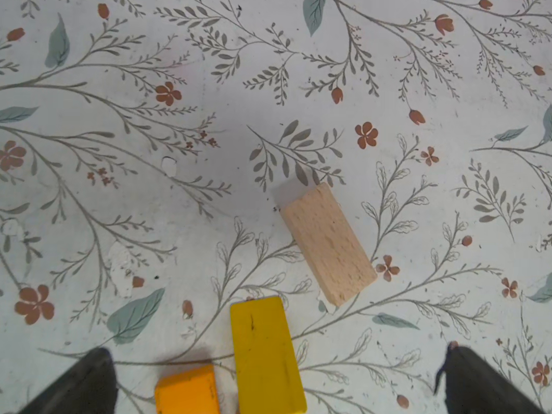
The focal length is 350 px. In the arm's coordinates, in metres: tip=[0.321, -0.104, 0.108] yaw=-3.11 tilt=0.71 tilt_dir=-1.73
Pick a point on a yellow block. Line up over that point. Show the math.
Yellow block: at (269, 386)
Going straight down, the gripper lands at: (253, 312)
Error right in the image ≈ 0.007 m
Error up in the image ≈ -0.027 m
Image right, in the arm's axes = (cos(yaw), sin(yaw)) = (cos(-3.11), sin(-3.11)) = (-1.000, -0.032)
Image up, in the arm's axes = (-sin(yaw), cos(yaw)) = (0.032, -1.000)
Move = error right × image right + error up × image up = 0.007 × (-1.000, -0.032) + (-0.027) × (0.032, -1.000) = (-0.008, 0.027) m
Target = tip + move = (0.321, -0.104) + (-0.008, 0.027) = (0.313, -0.077) m
Distance to move = √((-0.008)² + 0.027²) = 0.028 m
Lined up before the move (within 0.02 m)? 0.028 ≥ 0.02, so no
